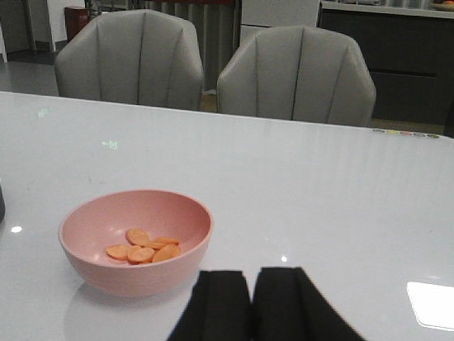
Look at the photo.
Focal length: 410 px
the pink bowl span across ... 11.8 cm.
